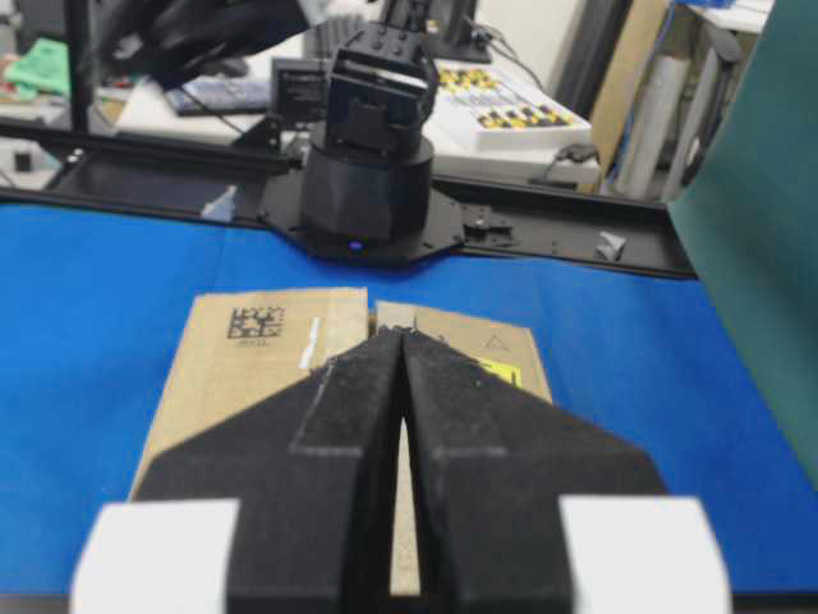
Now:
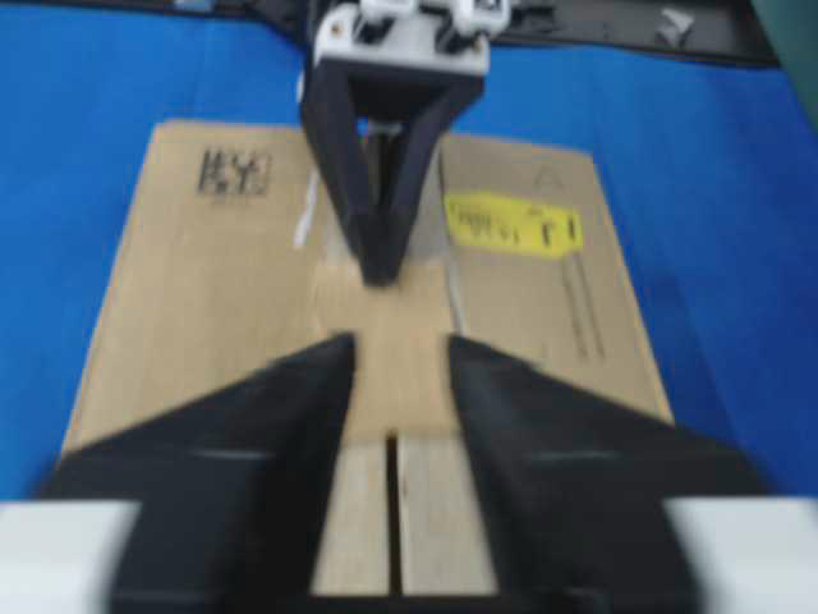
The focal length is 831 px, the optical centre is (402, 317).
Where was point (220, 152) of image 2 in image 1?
[245, 310]
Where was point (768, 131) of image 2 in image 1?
[687, 327]
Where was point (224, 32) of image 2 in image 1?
[240, 237]
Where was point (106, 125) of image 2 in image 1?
[141, 303]
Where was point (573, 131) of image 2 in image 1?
[525, 321]
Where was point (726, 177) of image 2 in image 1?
[651, 361]
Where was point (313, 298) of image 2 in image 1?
hidden
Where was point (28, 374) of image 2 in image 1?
[69, 489]
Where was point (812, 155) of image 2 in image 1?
[723, 347]
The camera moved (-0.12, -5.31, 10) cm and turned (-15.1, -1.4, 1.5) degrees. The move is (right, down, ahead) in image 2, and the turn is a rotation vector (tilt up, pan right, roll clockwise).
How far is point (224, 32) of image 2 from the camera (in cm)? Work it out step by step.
Match in image 1: (240, 237)
Lens distortion: small
Corrected for the turn = (240, 237) rotated by (15.1, 1.4, -1.5) degrees = (247, 10)
Disparity in x = 247 - 224 = 23 px
Pixels from centre = 247 - 402 = -155 px
Depth = (focal length * move right - pixels from centre * move ahead) / disparity = (831 * (-0.12) - (-155) * 10) / 23 = (-99.72 - (-1550)) / 23 = 1450.28 / 23 = 63.1 cm
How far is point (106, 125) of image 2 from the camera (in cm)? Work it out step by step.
Match in image 1: (141, 303)
Lens distortion: small
Corrected for the turn = (141, 303) rotated by (15.1, 1.4, -1.5) degrees = (150, 86)
Disparity in x = 150 - 106 = 44 px
Pixels from centre = 150 - 402 = -252 px
Depth = (focal length * move right - pixels from centre * move ahead) / disparity = (831 * (-0.12) - (-252) * 10) / 44 = (-99.72 - (-2520)) / 44 = 2420.28 / 44 = 55.0 cm
